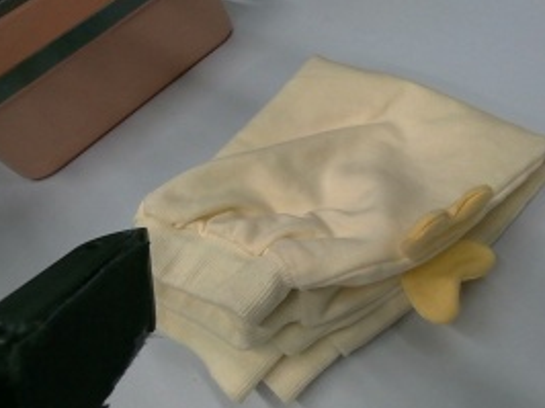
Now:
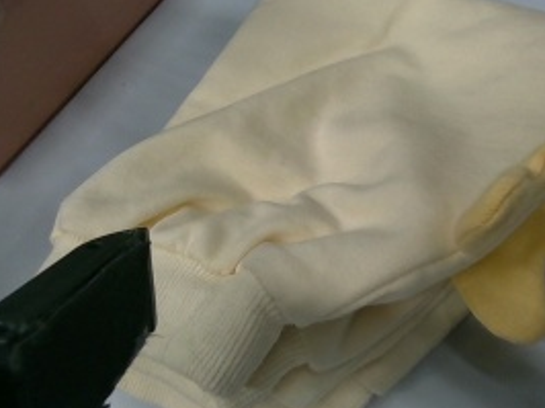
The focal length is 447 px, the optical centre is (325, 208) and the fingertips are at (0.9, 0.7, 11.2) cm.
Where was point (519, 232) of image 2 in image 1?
[446, 254]
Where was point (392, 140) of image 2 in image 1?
[375, 185]
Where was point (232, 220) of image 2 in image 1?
[263, 222]
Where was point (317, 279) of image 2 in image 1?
[316, 261]
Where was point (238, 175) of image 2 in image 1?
[268, 195]
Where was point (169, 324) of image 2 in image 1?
[215, 279]
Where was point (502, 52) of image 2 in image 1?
[458, 138]
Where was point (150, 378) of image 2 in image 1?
[188, 321]
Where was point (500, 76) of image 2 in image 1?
[453, 154]
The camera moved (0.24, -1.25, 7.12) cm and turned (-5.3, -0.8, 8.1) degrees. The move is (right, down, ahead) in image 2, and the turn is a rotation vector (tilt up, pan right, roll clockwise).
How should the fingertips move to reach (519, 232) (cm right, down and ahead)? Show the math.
In image 1: (446, 254)
Lens distortion: small
Corrected for the turn = (446, 254) rotated by (5.3, 0.8, -8.1) degrees = (455, 195)
Shift in x = 455 - 519 = -64 px
Pixels from centre = 455 - 325 = 130 px
Depth = (focal length · move right - pixels from centre · move ahead) / shift = (447 · 0.24 - 130 · 7.12) / (-64) = (107.28 - 925.6) / (-64) = -818.32 / (-64) = 12.8 cm
Right of the camera = (x - centre x) · depth / focal length = (519 - 325) · 12.8 / 447 = 5.6 cm
Down from the camera = (y - centre y) · depth / focal length = (232 - 208) · 12.8 / 447 = 0.7 cm
From the fingertips = (right, down, depth) - fingertips = (5.6, 0.7, 12.8) - (0.9, 0.7, 11.2) = (4.7, 0.0, 1.6) cm
Would the fingertips close on that exact spot? maybe
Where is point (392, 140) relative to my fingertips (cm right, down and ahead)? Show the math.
In image 1: (375, 185)
Lens distortion: small
Corrected for the turn = (375, 185) rotated by (5.3, 0.8, -8.1) degrees = (375, 136)
Shift in x = 375 - 392 = -17 px
Pixels from centre = 375 - 325 = 50 px
Depth = (focal length · move right - pixels from centre · move ahead) / shift = (447 · 0.24 - 50 · 7.12) / (-17) = (107.28 - 356) / (-17) = -248.72 / (-17) = 14.6 cm
Right of the camera = (x - centre x) · depth / focal length = (392 - 325) · 14.6 / 447 = 2.2 cm
Down from the camera = (y - centre y) · depth / focal length = (140 - 208) · 14.6 / 447 = -2.2 cm
From the fingertips = (right, down, depth) - fingertips = (2.2, -2.2, 14.6) - (0.9, 0.7, 11.2) = (1.3, -2.9, 3.4) cm
Would the fingertips close on that exact spot? no
